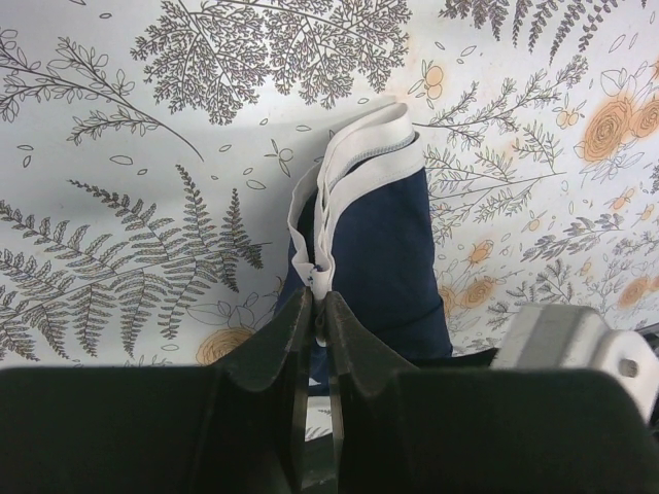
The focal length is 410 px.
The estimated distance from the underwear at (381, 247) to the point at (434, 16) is 119 millimeters.
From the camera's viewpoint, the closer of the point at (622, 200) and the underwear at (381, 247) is the underwear at (381, 247).
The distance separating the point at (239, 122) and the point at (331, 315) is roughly 104 millimeters.
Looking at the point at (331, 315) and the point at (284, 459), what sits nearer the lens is the point at (284, 459).
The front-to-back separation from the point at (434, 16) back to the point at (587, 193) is 109 millimeters.
